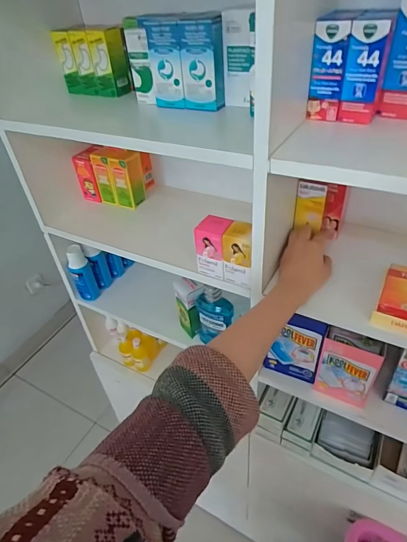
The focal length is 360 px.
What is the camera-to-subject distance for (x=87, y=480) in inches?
9.51

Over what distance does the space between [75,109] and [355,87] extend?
554 millimetres

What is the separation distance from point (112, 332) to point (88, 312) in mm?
105

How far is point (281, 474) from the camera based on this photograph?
1.20 m

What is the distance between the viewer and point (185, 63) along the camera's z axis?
21.10 inches

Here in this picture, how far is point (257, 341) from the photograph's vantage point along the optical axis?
0.44 meters

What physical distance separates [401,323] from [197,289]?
0.35 m

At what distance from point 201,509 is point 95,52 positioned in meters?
1.32

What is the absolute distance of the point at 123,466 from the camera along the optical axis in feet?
0.85

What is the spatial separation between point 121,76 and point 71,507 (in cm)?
68.0

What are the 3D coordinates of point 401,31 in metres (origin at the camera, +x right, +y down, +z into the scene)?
(0.238, -0.288, 0.428)

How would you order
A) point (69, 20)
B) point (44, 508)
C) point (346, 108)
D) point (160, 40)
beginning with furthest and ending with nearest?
point (69, 20) → point (160, 40) → point (346, 108) → point (44, 508)

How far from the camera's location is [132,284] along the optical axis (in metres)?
0.98

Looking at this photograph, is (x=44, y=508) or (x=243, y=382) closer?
(x=44, y=508)

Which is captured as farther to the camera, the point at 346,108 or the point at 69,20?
the point at 69,20

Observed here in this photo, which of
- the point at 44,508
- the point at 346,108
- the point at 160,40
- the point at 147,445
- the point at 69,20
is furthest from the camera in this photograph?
the point at 69,20

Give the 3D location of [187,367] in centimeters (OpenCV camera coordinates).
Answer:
(-1.7, 9.8, 36.2)

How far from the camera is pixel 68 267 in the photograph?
82.1 cm

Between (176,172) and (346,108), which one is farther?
(176,172)

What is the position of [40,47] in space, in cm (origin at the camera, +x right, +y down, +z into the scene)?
(-29.6, -40.6, 64.6)

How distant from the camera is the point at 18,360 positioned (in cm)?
185.2

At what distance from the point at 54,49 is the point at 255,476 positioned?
4.340ft

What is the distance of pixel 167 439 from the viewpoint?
0.958 ft
